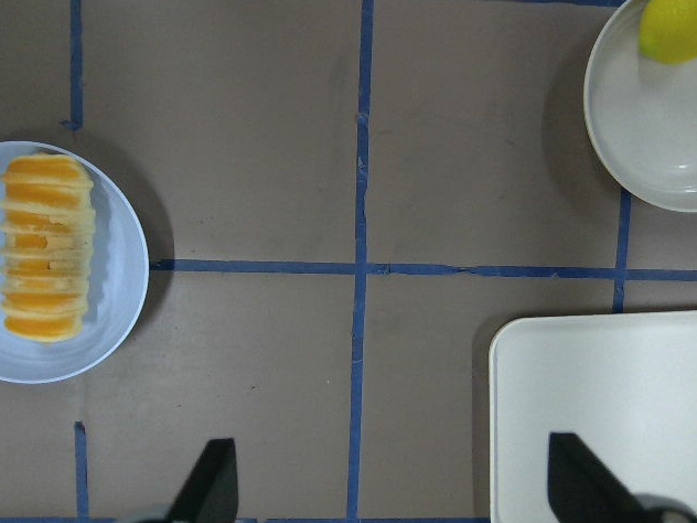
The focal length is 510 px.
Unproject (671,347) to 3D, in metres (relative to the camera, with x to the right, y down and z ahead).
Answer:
(0.300, 0.080, 0.469)

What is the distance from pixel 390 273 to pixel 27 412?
350 mm

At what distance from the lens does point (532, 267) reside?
460mm

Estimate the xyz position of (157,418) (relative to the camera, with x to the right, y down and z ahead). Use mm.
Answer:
(-173, 142, 463)

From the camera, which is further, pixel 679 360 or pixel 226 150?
pixel 679 360

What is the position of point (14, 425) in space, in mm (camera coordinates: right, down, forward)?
(-300, 147, 461)

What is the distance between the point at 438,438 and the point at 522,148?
275 millimetres

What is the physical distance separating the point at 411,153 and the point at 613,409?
0.996 ft

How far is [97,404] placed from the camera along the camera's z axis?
46.1cm

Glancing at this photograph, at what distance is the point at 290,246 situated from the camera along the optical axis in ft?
1.480

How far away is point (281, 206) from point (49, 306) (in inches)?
7.96

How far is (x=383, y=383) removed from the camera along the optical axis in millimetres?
466

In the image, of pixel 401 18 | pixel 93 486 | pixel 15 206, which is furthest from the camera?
pixel 93 486

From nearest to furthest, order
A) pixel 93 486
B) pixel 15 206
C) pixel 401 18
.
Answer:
pixel 15 206, pixel 401 18, pixel 93 486

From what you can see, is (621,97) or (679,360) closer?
(621,97)

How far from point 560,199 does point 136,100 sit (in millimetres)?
380

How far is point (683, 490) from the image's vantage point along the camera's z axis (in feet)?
1.587

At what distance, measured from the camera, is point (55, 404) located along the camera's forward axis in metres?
0.460

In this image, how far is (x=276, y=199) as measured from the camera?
447 mm

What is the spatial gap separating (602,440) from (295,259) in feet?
1.096

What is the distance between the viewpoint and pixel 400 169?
1.468ft

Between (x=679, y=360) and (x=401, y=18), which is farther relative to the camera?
(x=679, y=360)

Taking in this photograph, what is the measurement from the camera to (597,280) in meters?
0.463
